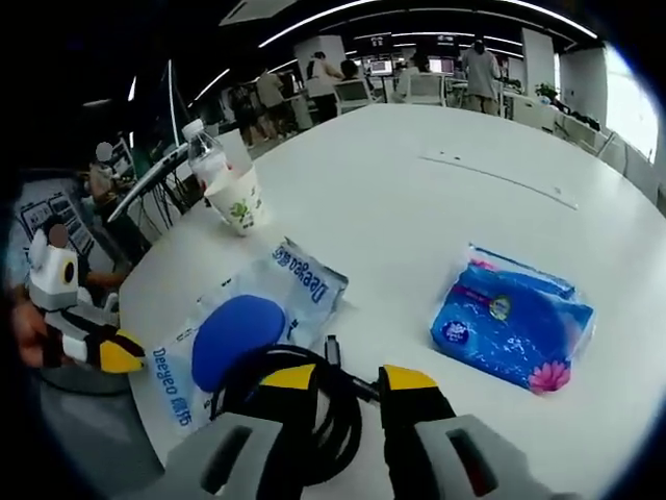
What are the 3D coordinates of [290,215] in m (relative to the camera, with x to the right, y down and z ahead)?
(-0.072, -0.066, 0.296)

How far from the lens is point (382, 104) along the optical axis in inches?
31.03

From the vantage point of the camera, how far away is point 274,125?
342.9 cm

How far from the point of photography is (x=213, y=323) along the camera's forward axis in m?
0.184

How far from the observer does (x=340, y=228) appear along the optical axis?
251 mm

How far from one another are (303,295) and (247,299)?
2.39 inches

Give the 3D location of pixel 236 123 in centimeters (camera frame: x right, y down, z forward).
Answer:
(-215.4, -281.7, 343.2)

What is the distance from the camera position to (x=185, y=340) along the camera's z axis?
177 mm

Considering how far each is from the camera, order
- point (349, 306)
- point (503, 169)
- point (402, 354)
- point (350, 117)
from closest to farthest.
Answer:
point (402, 354) → point (349, 306) → point (503, 169) → point (350, 117)

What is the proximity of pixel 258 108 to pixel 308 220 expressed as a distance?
436.6 centimetres

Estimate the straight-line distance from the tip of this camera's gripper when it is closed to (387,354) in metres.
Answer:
0.032

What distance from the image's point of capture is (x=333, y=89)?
2240 millimetres

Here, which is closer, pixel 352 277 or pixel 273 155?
pixel 352 277

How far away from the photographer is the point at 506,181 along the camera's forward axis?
25.7 cm

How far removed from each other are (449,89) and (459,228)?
319.9 centimetres

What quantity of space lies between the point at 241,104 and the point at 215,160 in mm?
4494

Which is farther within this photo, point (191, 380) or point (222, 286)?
point (222, 286)

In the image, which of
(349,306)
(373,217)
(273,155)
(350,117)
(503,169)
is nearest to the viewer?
(349,306)

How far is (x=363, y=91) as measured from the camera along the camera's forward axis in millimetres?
2005

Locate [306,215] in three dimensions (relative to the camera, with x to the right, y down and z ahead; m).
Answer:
(-0.048, -0.063, 0.286)

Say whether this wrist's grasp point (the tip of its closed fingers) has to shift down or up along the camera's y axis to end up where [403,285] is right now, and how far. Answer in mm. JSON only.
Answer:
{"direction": "up", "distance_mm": 35}

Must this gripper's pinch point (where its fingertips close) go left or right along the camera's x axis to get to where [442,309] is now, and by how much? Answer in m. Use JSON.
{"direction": "right", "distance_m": 0.064}

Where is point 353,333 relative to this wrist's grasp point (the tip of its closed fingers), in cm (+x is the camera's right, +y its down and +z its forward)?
(-0.3, 0.0, 3.7)

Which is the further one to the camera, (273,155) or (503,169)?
(273,155)

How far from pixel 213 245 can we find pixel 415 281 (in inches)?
11.34

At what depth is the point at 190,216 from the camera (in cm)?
41.2

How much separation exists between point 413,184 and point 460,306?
19.8 centimetres
